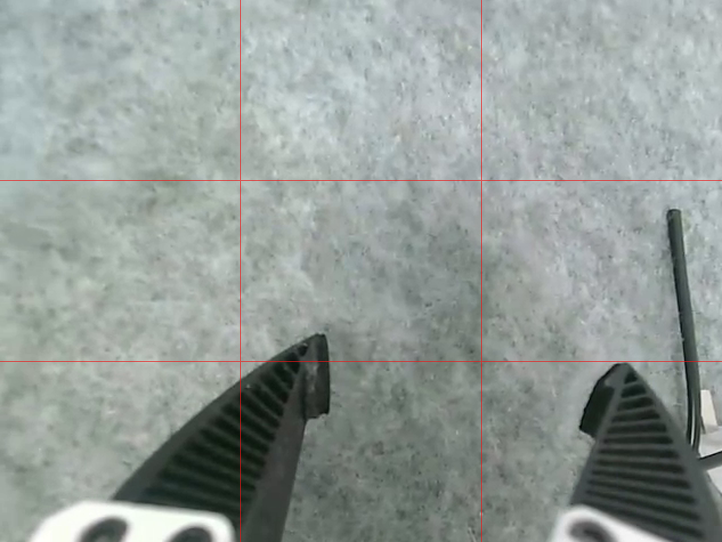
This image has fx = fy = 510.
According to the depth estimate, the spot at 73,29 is 5.0in from the camera.
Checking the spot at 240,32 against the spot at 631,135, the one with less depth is the spot at 240,32.
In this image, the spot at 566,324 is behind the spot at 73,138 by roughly 2.1in.
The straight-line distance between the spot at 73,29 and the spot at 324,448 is 4.8in.
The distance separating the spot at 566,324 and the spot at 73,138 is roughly 6.2in.
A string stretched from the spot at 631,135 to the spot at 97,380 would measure 7.9in.
